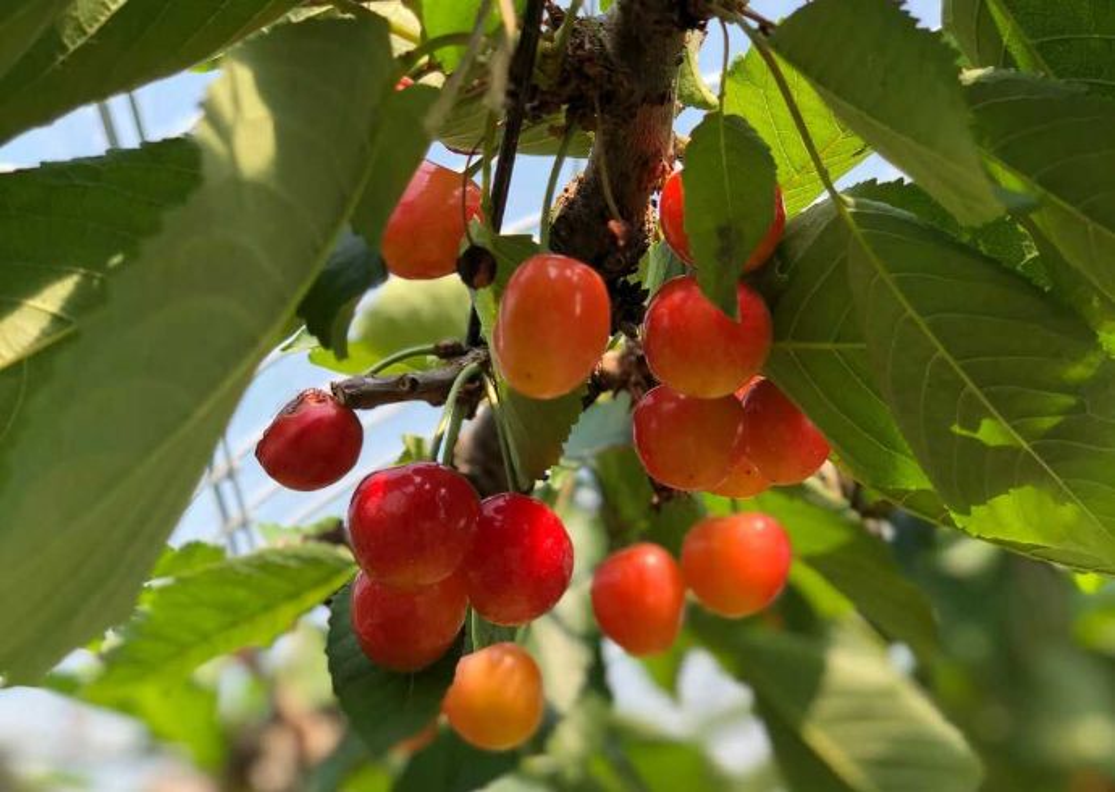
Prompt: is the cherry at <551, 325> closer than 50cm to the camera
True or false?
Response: True

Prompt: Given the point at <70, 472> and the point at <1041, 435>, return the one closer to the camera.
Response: point at <70, 472>

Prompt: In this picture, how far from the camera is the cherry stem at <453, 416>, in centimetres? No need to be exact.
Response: 31

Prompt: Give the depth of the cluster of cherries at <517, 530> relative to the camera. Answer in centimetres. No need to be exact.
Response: 29

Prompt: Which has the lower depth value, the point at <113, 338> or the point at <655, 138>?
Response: point at <113, 338>

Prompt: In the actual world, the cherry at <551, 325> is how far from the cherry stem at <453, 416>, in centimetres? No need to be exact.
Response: 6

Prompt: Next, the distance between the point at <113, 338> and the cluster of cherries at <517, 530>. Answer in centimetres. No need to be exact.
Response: 10

